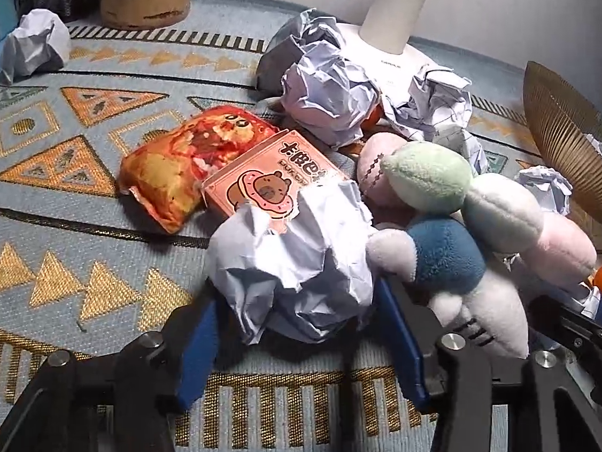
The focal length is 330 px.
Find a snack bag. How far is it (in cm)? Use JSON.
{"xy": [192, 161], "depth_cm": 13.8}
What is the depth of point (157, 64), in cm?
22.2
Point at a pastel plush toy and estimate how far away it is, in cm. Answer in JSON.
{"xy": [458, 221], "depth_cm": 11.8}
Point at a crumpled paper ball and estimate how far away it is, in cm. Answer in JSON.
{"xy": [298, 269], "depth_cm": 10.0}
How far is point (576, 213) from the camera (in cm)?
25.5
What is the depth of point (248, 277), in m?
0.097
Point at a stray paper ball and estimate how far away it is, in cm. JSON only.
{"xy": [36, 44], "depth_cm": 16.3}
